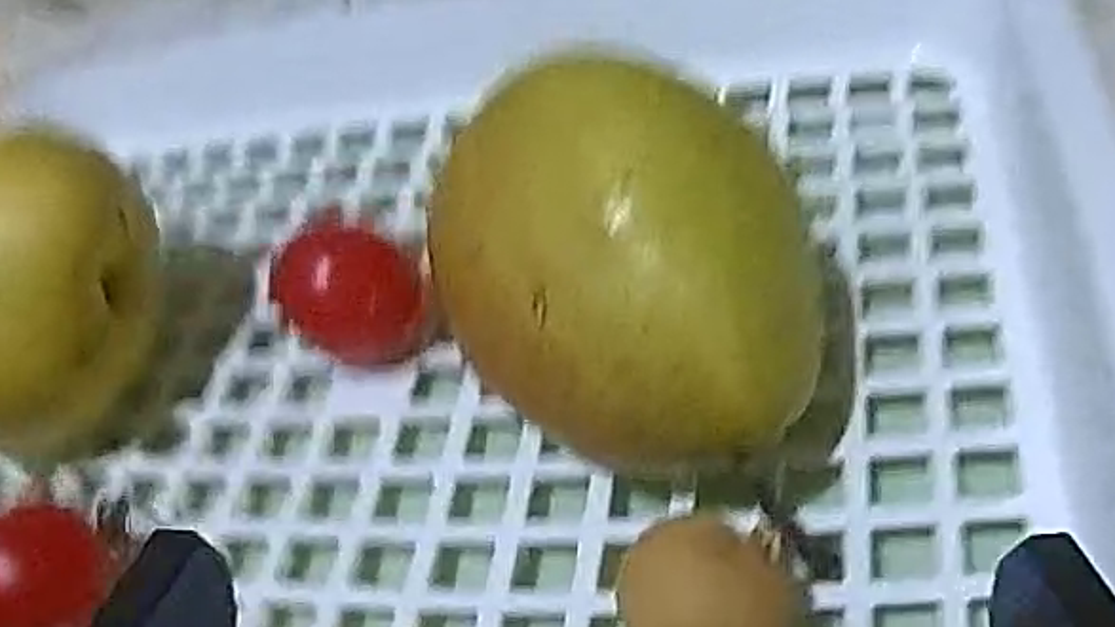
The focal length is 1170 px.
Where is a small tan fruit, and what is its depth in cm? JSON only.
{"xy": [705, 595], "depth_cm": 16.8}
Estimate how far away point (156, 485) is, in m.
0.23
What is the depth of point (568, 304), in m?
0.18
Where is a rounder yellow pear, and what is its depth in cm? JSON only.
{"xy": [16, 285], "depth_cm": 21.3}
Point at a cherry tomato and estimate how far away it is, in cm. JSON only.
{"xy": [344, 291], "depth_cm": 23.7}
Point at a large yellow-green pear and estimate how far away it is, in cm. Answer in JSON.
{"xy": [627, 261], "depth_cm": 17.9}
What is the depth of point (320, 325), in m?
0.24
